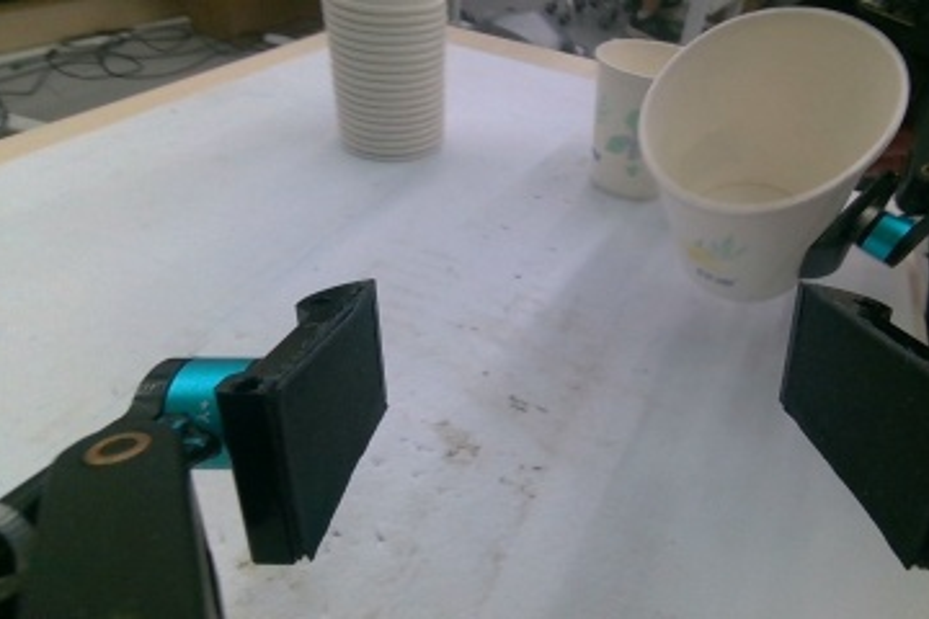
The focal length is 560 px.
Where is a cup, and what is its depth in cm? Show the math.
Location: (775, 104)
Endpoints: (661, 73), (848, 197)
Apparent span = sqrt((848 - 661)^2 + (197 - 73)^2) = 224 px
Physical span ≈ 7.9 cm
Distance from the camera = focal length * physical span / apparent span = 560 * 7.9 / 224 = 19.8 cm
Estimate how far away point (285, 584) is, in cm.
16.6
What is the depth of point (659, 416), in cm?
23.0
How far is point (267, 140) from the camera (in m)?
0.374
